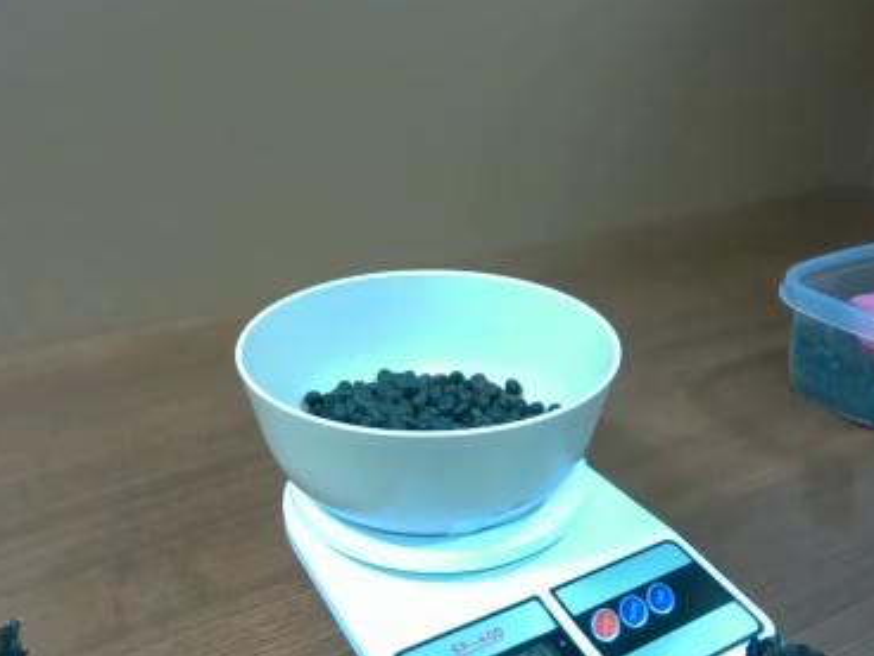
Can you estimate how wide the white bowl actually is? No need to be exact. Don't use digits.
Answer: Thirteen centimetres.
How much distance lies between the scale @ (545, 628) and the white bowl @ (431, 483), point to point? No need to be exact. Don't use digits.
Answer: Eight centimetres.
